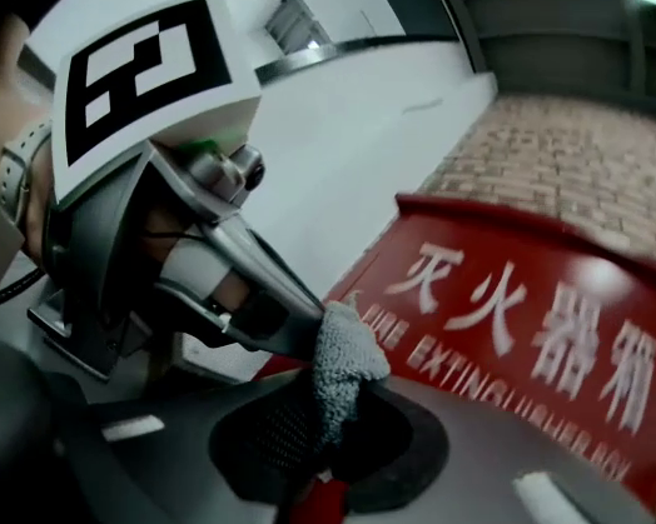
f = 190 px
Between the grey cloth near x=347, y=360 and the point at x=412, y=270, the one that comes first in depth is the grey cloth near x=347, y=360.
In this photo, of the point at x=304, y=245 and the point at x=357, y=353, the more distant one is the point at x=304, y=245.
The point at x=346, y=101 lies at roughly 531 mm from the camera.
